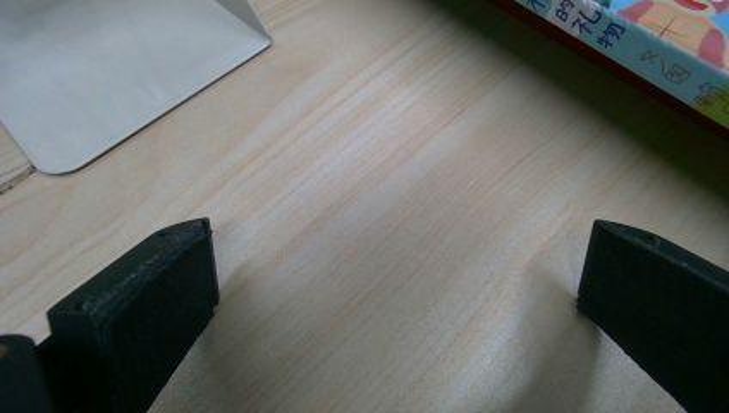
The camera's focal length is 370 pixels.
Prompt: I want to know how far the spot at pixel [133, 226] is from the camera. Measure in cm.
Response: Depth: 10.4 cm.

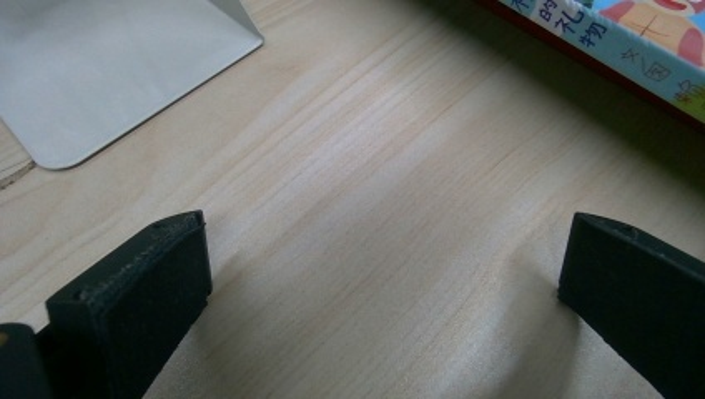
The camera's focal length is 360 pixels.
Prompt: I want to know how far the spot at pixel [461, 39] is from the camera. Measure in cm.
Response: Depth: 13.9 cm.

